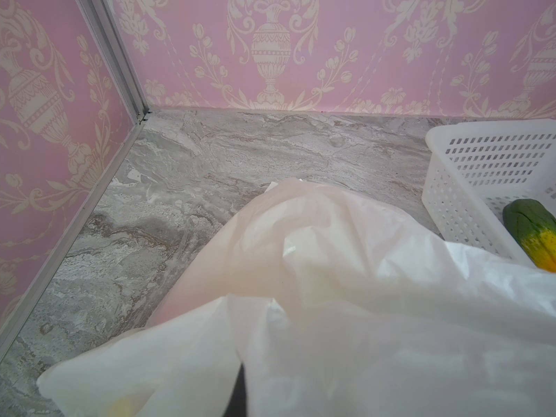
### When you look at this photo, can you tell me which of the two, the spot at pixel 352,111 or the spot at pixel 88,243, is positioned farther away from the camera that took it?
The spot at pixel 352,111

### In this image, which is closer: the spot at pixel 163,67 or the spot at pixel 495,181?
The spot at pixel 495,181

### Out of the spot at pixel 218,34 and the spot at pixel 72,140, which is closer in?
The spot at pixel 72,140

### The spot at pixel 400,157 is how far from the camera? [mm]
Roughly 462 mm

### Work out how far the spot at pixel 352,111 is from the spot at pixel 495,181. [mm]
Roughly 306 mm

